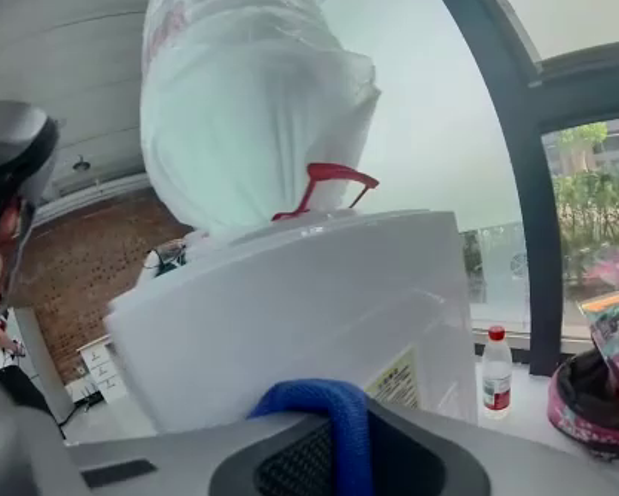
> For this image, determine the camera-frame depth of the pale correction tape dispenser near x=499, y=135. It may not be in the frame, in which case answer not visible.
not visible
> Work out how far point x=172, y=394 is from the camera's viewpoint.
7.3 cm
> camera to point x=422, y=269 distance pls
16.0 cm
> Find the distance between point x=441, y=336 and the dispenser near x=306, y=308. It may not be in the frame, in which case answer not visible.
14.0 cm
